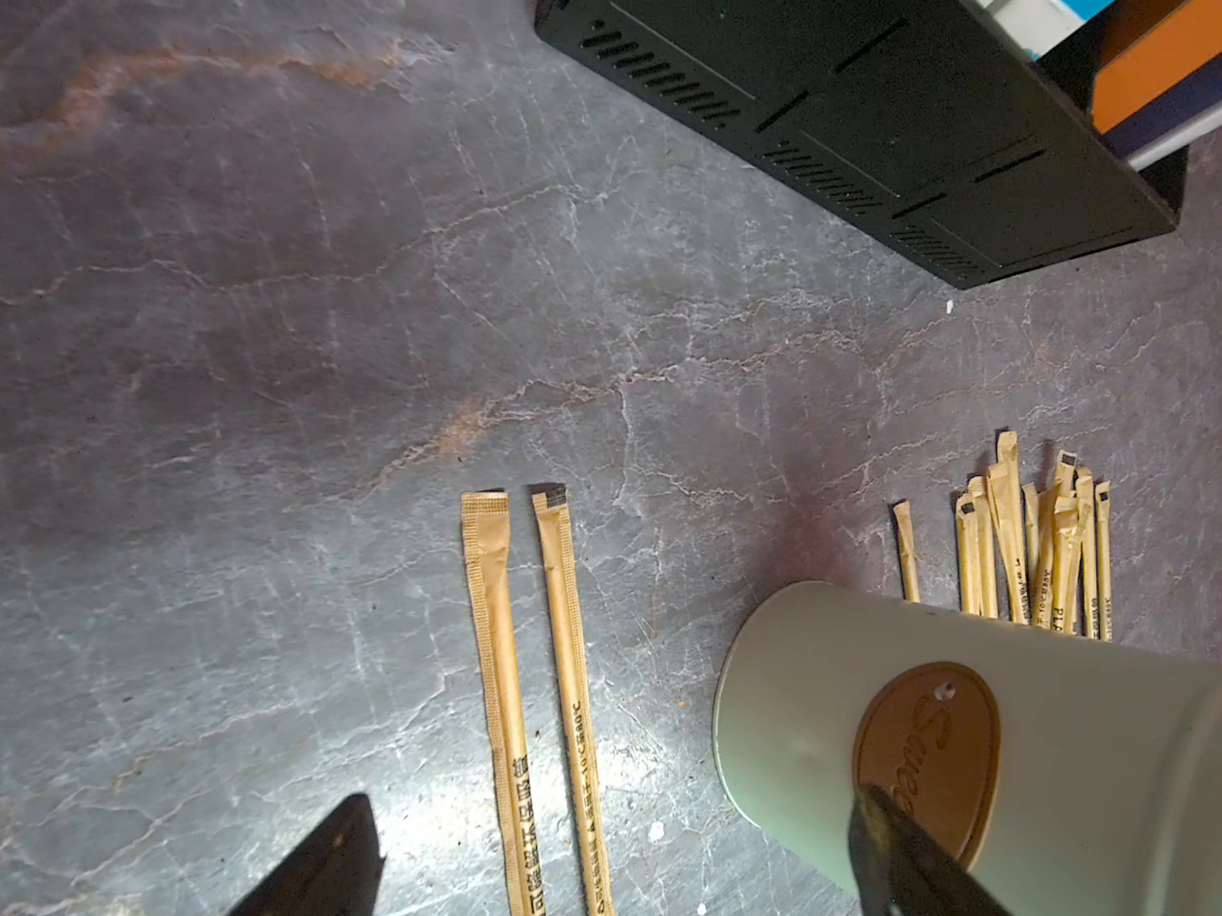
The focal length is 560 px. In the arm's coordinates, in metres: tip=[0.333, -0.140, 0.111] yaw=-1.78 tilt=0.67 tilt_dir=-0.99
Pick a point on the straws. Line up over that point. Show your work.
Straws: at (500, 662)
Spot straight below the gripper: (462, 663)
Offset right in the picture ≈ 0.011 m
Offset up in the picture ≈ -0.001 m
Picture right, in the arm's axes = (cos(yaw), sin(yaw)) = (cos(-1.78), sin(-1.78)) = (-0.208, -0.978)
Picture up, in the arm's axes = (-sin(yaw), cos(yaw)) = (0.978, -0.208)
Move = offset right × picture right + offset up × picture up = 0.011 × (-0.208, -0.978) + (-0.001) × (0.978, -0.208) = (-0.003, -0.011) m
Target = tip + move = (0.333, -0.140) + (-0.003, -0.011) = (0.330, -0.151) m
Length of the move = √((-0.003)² + (-0.011)²) = 0.011 m
Lined up before moving (within 0.02 m)? 0.011 < 0.02, so yes
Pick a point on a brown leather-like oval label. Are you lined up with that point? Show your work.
Brown leather-like oval label: at (934, 746)
Spot straight below the gripper: (462, 663)
Offset right in the picture ≈ 0.110 m
Offset up in the picture ≈ -0.016 m
Picture right, in the arm's axes = (cos(yaw), sin(yaw)) = (cos(-1.78), sin(-1.78)) = (-0.208, -0.978)
Picture up, in the arm's axes = (-sin(yaw), cos(yaw)) = (0.978, -0.208)
Move = offset right × picture right + offset up × picture up = 0.110 × (-0.208, -0.978) + (-0.016) × (0.978, -0.208) = (-0.039, -0.104) m
Target = tip + move = (0.333, -0.140) + (-0.039, -0.104) = (0.294, -0.244) m
Length of the move = √((-0.039)² + (-0.104)²) = 0.111 m
Lined up (within 0.02 m)? 0.111 ≥ 0.02, so no
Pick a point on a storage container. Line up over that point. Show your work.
Storage container: at (1102, 782)
Spot straight below the gripper: (462, 663)
Offset right in the picture ≈ 0.115 m
Offset up in the picture ≈ -0.011 m
Picture right, in the arm's axes = (cos(yaw), sin(yaw)) = (cos(-1.78), sin(-1.78)) = (-0.208, -0.978)
Picture up, in the arm's axes = (-sin(yaw), cos(yaw)) = (0.978, -0.208)
Move = offset right × picture right + offset up × picture up = 0.115 × (-0.208, -0.978) + (-0.011) × (0.978, -0.208) = (-0.035, -0.110) m
Target = tip + move = (0.333, -0.140) + (-0.035, -0.110) = (0.298, -0.250) m
Length of the move = √((-0.035)² + (-0.110)²) = 0.115 m
Lined up before moving (within 0.02 m)? 0.115 ≥ 0.02, so no
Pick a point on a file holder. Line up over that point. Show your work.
File holder: at (902, 115)
Spot straight below the gripper: (462, 663)
Offset right in the picture ≈ 0.138 m
Offset up in the picture ≈ 0.174 m
Picture right, in the arm's axes = (cos(yaw), sin(yaw)) = (cos(-1.78), sin(-1.78)) = (-0.208, -0.978)
Picture up, in the arm's axes = (-sin(yaw), cos(yaw)) = (0.978, -0.208)
Move = offset right × picture right + offset up × picture up = 0.138 × (-0.208, -0.978) + 0.174 × (0.978, -0.208) = (0.141, -0.171) m
Target = tip + move = (0.333, -0.140) + (0.141, -0.171) = (0.474, -0.311) m
Length of the move = √(0.141² + (-0.171)²) = 0.222 m
Lined up before moving (within 0.02 m)? 0.222 ≥ 0.02, so no
